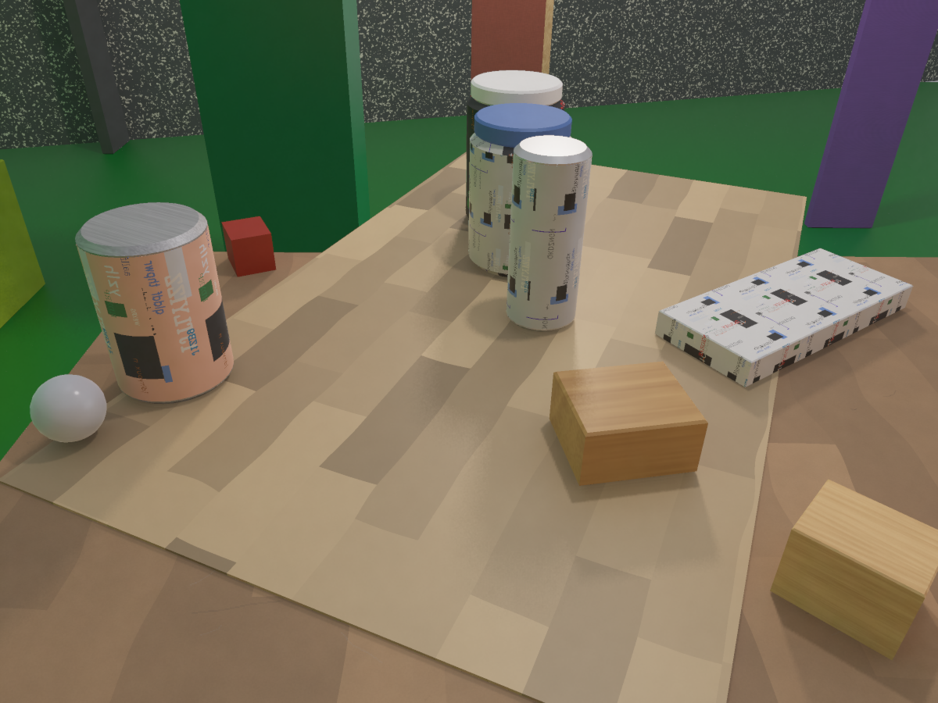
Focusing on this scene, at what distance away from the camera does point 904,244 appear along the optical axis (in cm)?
266.5

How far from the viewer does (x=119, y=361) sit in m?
0.458

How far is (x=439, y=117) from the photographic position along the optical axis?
3969 millimetres

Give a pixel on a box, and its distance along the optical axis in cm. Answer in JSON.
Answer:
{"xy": [781, 314], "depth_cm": 54.0}

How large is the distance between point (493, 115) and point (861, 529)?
400 mm

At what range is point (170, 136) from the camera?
3620 millimetres

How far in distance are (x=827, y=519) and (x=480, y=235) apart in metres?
0.363

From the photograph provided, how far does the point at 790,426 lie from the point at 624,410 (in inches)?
5.04

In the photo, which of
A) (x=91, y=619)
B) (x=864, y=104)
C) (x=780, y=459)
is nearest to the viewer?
(x=91, y=619)

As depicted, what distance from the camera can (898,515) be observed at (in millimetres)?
342

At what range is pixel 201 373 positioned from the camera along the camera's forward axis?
47.1 cm

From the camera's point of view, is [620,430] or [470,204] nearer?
[620,430]

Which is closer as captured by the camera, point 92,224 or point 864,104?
point 92,224

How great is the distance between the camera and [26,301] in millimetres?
2228

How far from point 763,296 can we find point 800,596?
275 mm

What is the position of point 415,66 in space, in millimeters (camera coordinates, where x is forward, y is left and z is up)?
(3794, 274, 1461)

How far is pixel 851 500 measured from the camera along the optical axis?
350 mm

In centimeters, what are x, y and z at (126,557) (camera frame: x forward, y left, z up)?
(37.1, 17.1, -10.3)
